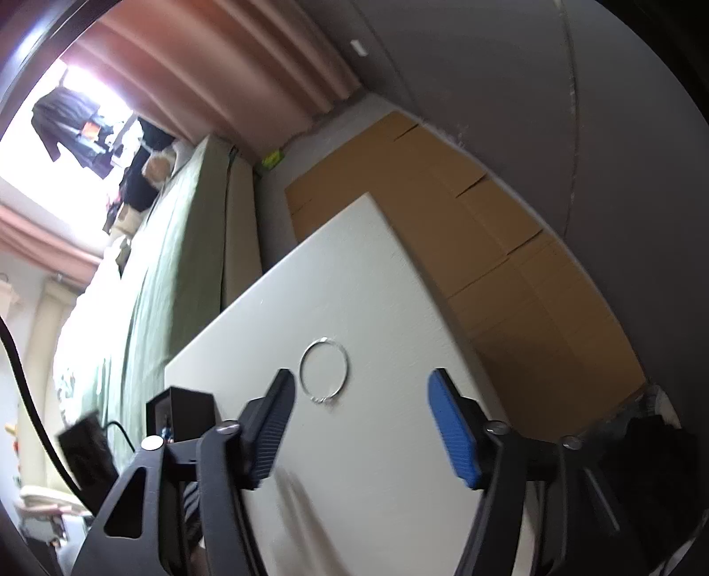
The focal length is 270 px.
Depth estimate for the spot at (185, 124), please. -> Around 100.9 cm
Depth estimate for the spot at (570, 176), please. -> Around 34.8 cm
Depth estimate for the spot at (306, 228), please. -> Around 102.3 cm
Depth estimate for the spot at (214, 345), please. -> Around 31.6 cm
Depth estimate for the spot at (129, 285), please. -> Around 88.3 cm
Depth estimate for the spot at (256, 248), please. -> Around 94.8 cm
What is the distance between the camera and the spot at (343, 375)? -> Around 20.3 cm
